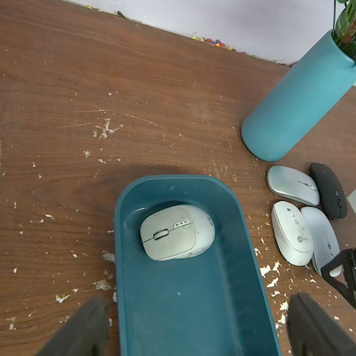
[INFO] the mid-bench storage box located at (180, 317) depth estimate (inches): 12.5
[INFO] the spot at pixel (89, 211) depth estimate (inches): 13.4
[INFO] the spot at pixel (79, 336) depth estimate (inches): 3.3
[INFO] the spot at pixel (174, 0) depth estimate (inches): 21.1
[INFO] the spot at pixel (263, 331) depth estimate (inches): 11.6
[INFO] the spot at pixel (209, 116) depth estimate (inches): 19.1
